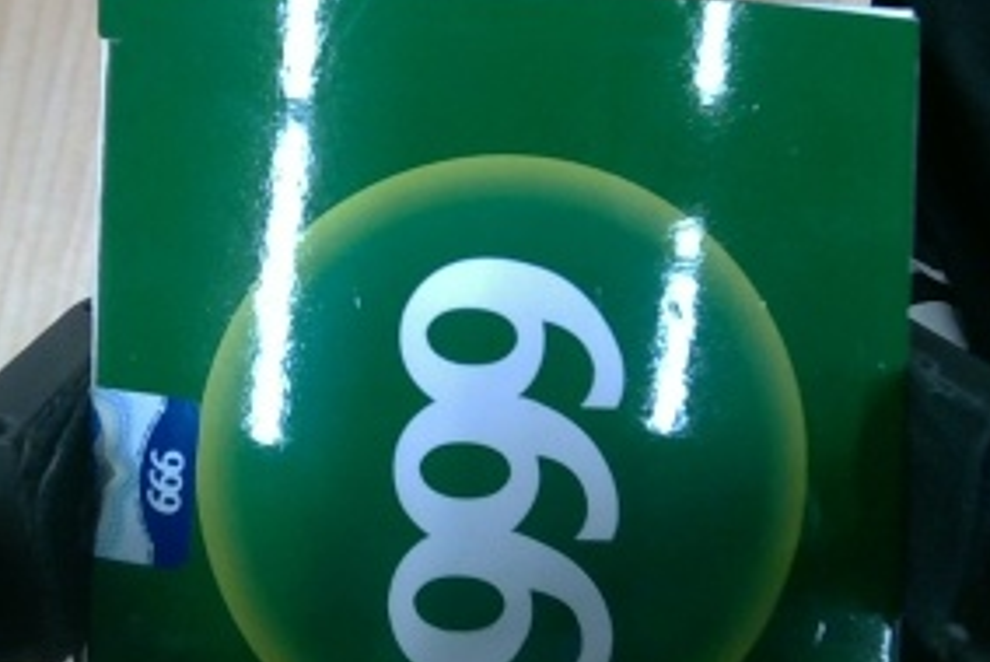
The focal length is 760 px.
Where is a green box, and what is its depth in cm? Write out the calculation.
Location: (508, 215)
Opposite edges: (99, 335), (903, 352)
Size in pixels = √((903 - 99)² + (352 - 335)²) = 804 px
True size ≈ 7.6 cm
Depth = focal length × true size / size in pixels = 760 × 7.6 / 804 = 7.2 cm
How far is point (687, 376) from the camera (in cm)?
7.1
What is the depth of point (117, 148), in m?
0.072
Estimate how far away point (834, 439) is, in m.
0.071
